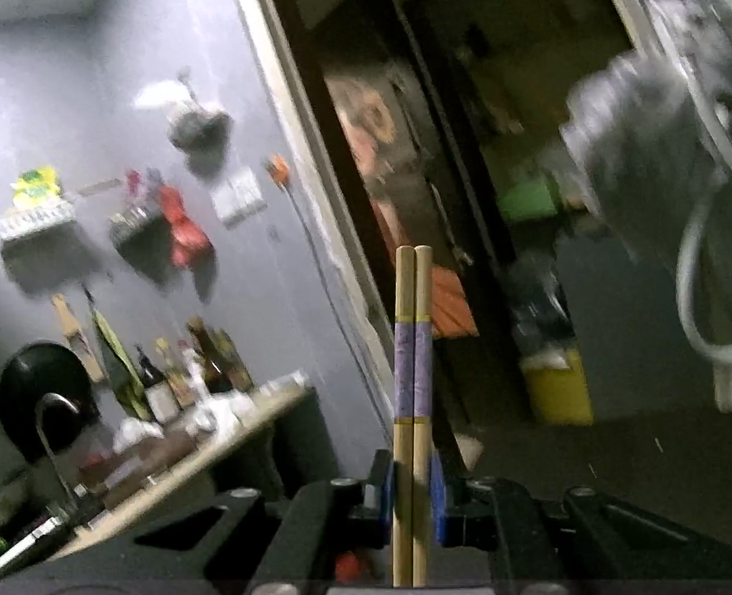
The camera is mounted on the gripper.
> What is the depth value of point column 582, row 188 in feet? Tell me briefly.
1.9 feet.
> Find which of point column 598, row 34 and point column 683, row 284 lies farther from the camera. Answer in a sentence.
Point column 598, row 34 is farther.
> What depth would a depth sensor at the camera report for point column 151, row 165 in feet? Tell me briefly.
Roughly 4.3 feet.
> How far is point column 622, row 2 from where the picture was taken in feet? Answer in a sentence.
That's 1.8 feet.
> Is it the case that point column 504, row 54 lies farther from the camera than point column 158, row 237? Write 1 for yes and 0 for no.
1
> Any idea how far point column 622, row 2 is from point column 504, row 54 in feet? Tell me briefly.
Close to 4.7 feet.
> Please compute the straight-line distance between point column 158, row 237 and point column 598, row 34. [feet] Tell me briefly.
Roughly 6.2 feet.
